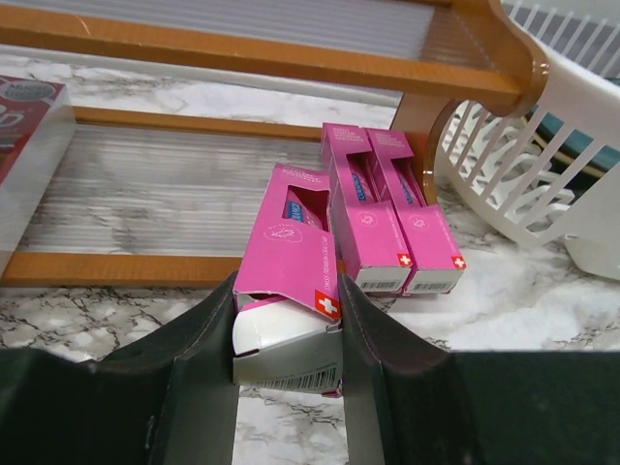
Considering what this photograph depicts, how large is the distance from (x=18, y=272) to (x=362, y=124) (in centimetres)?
36.2

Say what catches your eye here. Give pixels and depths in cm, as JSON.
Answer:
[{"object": "pink carton", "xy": [294, 237], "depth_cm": 14.8}]

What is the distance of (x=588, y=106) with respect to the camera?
0.242m

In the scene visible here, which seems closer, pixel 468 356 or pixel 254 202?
pixel 468 356

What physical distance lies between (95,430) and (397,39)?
252mm

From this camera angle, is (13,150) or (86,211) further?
(86,211)

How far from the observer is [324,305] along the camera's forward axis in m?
0.117

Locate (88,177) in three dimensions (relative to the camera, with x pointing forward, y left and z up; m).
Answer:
(0.320, 0.190, 0.050)

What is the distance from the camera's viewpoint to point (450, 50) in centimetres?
23.8

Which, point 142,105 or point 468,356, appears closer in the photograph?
point 468,356

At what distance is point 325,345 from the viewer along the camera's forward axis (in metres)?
0.114

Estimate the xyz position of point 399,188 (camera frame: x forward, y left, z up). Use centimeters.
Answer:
(29.9, -6.9, 3.8)

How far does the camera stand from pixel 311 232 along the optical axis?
0.514 ft

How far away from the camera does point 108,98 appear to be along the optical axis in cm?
39.6

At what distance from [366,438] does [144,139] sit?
14.12 inches

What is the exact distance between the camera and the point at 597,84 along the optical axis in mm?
233

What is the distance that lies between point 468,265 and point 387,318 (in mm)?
266

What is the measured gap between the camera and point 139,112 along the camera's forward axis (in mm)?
360
